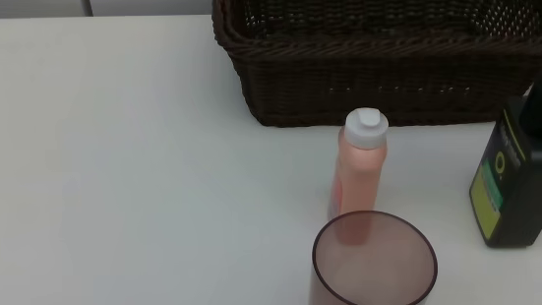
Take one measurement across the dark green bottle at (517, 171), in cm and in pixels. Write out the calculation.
Physical size ≈ 11.6 cm
Edge pixels: (517, 97), (517, 247)
Apparent size = 247 − 97 = 150 px
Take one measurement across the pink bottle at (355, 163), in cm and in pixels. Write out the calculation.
Physical size ≈ 3.2 cm
Edge pixels: (337, 161), (381, 167)
Apparent size = √((381 − 337)² + (167 − 161)²) = 44 px
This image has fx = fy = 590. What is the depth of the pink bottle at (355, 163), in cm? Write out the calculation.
Distance = focal length × physical size / apparent size = 590 × 3.2 / 44 = 42.9 cm
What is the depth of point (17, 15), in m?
0.70
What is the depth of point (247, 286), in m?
0.44
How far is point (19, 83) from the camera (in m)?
0.59
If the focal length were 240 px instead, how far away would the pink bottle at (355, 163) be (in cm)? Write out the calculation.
Distance = focal length × physical size / apparent size = 240 × 3.2 / 44 = 17.5 cm
